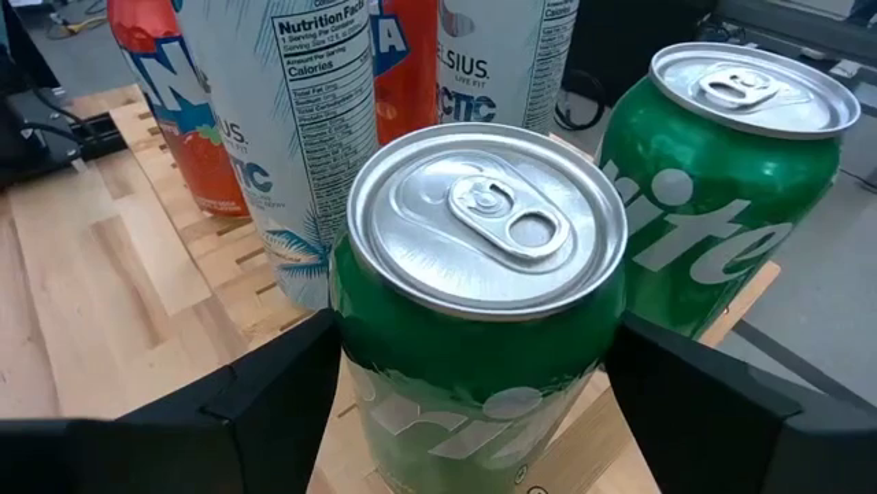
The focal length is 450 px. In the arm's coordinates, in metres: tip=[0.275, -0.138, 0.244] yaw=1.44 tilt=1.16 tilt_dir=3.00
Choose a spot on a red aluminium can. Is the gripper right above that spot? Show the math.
Red aluminium can: at (406, 80)
Where the gripper would land: (477, 325)
Gap right in the image ≈ -0.026 m
Gap up in the image ≈ 0.185 m
Image right, in the arm's axes = (cos(yaw), sin(yaw)) = (cos(1.44), sin(1.44)) = (0.130, 0.991)
Image up, in the arm's axes = (-sin(yaw), cos(yaw)) = (-0.991, 0.130)
Move = gap right × image right + gap up × image up = -0.026 × (0.130, 0.991) + 0.185 × (-0.991, 0.130) = (-0.187, -0.002) m
Goal = tip + move = (0.275, -0.138) + (-0.187, -0.002) = (0.088, -0.140) m
Length of the move = √((-0.187)² + (-0.002)²) = 0.187 m
Lined up (within 0.02 m)? 0.187 ≥ 0.02, so no
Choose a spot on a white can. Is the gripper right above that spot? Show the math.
White can: at (503, 36)
Where the gripper would land: (477, 325)
Gap right in the image ≈ 0.015 m
Gap up in the image ≈ 0.111 m
Image right, in the arm's axes = (cos(yaw), sin(yaw)) = (cos(1.44), sin(1.44)) = (0.130, 0.991)
Image up, in the arm's axes = (-sin(yaw), cos(yaw)) = (-0.991, 0.130)
Move = gap right × image right + gap up × image up = 0.015 × (0.130, 0.991) + 0.111 × (-0.991, 0.130) = (-0.108, 0.029) m
Goal = tip + move = (0.275, -0.138) + (-0.108, 0.029) = (0.167, -0.109) m
Length of the move = √((-0.108)² + 0.029²) = 0.112 m
Lined up (within 0.02 m)? 0.112 ≥ 0.02, so no
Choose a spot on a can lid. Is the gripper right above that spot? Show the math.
Can lid: at (744, 87)
Where the gripper would land: (477, 325)
Gap right in the image ≈ 0.074 m
Gap up in the image ≈ 0.053 m
Image right, in the arm's axes = (cos(yaw), sin(yaw)) = (cos(1.44), sin(1.44)) = (0.130, 0.991)
Image up, in the arm's axes = (-sin(yaw), cos(yaw)) = (-0.991, 0.130)
Move = gap right × image right + gap up × image up = 0.074 × (0.130, 0.991) + 0.053 × (-0.991, 0.130) = (-0.043, 0.080) m
Goal = tip + move = (0.275, -0.138) + (-0.043, 0.080) = (0.232, -0.058) m
Length of the move = √((-0.043)² + 0.080²) = 0.091 m
Lined up (within 0.02 m)? 0.091 ≥ 0.02, so no
